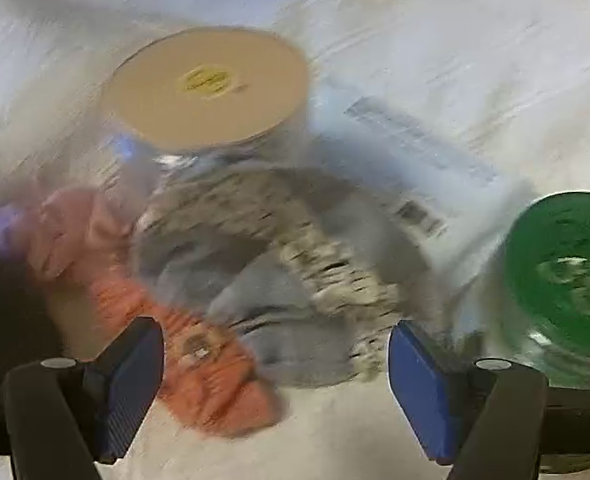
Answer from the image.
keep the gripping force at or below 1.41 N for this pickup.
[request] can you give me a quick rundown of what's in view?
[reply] some crumpled fabric-looking pieces lie on a pale surface between two gripper fingers. there are round-lidded containers at the top left and the right edge, plus a pale, see-through-looking item behind the fabric. something dark also pokes in at the left edge.
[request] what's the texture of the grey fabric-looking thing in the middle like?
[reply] soft and crumpled, with folds
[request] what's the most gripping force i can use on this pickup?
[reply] you can use up to 1.41 N.
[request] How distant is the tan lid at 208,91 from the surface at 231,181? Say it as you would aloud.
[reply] forty-four millimetres
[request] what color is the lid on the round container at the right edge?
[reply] it's green.
